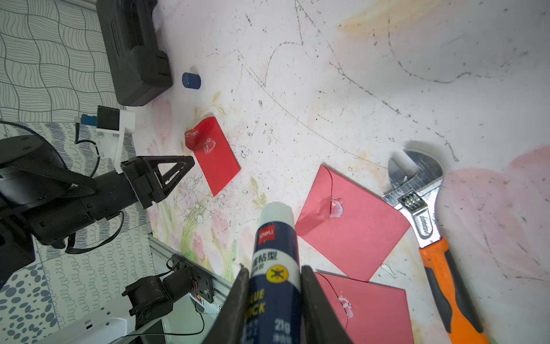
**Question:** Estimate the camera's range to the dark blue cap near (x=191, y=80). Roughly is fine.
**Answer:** The dark blue cap near (x=191, y=80) sits about 357 millimetres away.

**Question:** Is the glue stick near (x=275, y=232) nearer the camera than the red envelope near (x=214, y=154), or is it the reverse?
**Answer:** The glue stick.

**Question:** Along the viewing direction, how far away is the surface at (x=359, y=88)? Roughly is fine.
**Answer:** 205 millimetres from the camera.

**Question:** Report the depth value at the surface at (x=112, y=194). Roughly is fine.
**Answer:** Approximately 278 millimetres.

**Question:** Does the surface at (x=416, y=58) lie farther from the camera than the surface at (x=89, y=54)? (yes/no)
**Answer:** no

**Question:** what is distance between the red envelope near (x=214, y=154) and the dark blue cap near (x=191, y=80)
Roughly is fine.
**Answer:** It's about 134 millimetres.

